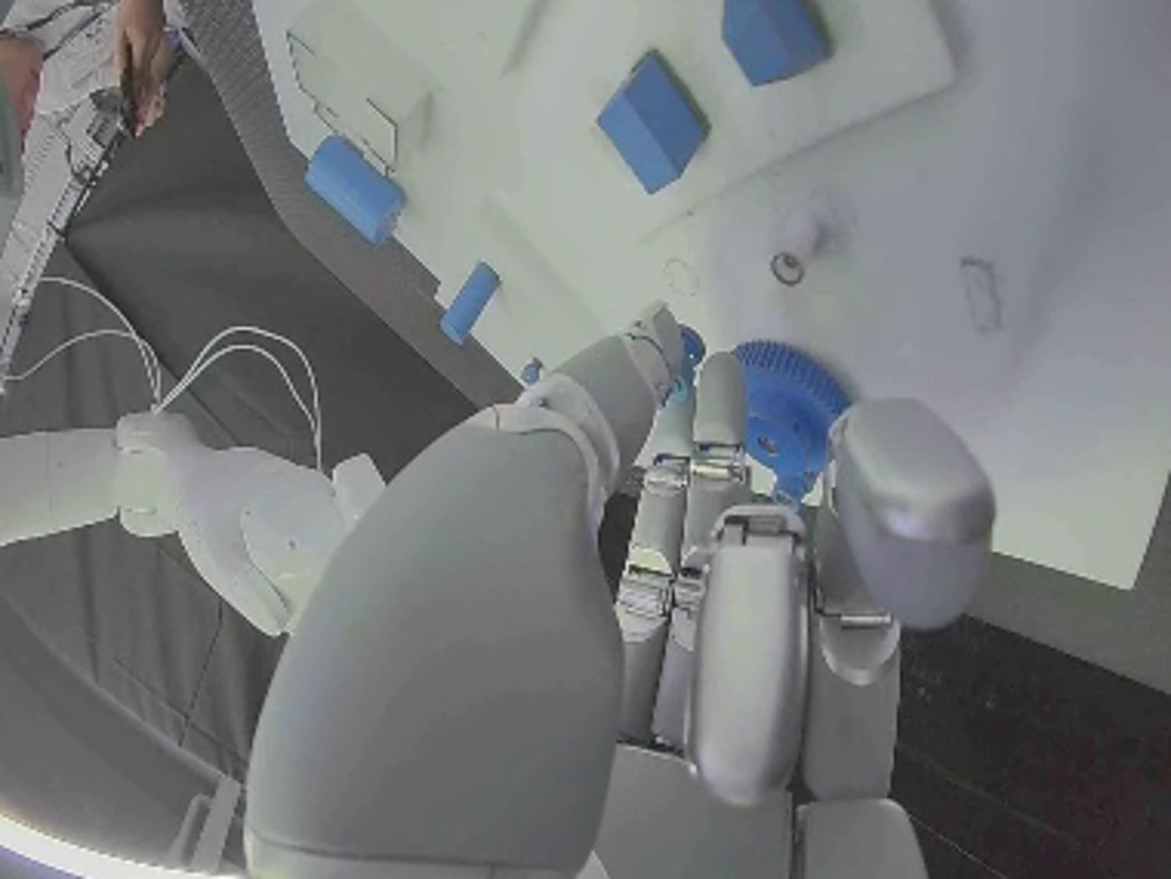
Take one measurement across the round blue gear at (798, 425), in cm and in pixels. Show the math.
Physical span ≈ 5.3 cm
Edge pixels: (790, 345), (805, 492)
Span in the image = √((805 − 790)² + (492 − 345)²) = 148 px
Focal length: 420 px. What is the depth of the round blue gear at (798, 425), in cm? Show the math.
Depth = focal length × physical span ÷ span in the image = 420 × 5.3 ÷ 148 = 15.0 cm
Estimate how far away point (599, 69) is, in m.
0.093
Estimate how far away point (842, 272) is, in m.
0.099
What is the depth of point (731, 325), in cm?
14.8
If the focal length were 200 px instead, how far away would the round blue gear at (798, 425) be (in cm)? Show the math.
Depth = focal length × physical span ÷ span in the image = 200 × 5.3 ÷ 148 = 7.2 cm
